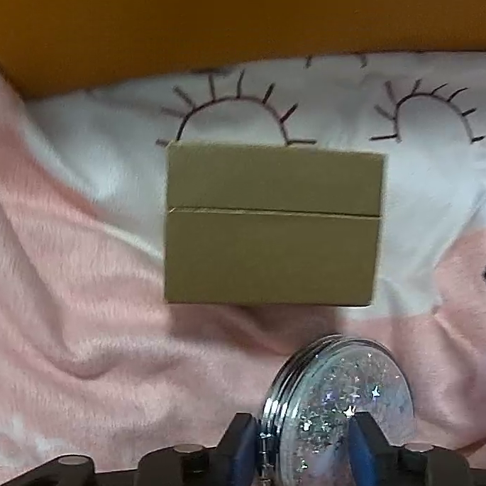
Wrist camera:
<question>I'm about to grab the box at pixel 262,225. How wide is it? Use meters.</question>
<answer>0.069 m</answer>
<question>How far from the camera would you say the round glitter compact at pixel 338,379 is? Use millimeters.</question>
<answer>144 mm</answer>
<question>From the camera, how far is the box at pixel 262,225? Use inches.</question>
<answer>6.4 in</answer>
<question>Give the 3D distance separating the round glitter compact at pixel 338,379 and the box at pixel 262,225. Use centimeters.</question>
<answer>5.4 cm</answer>
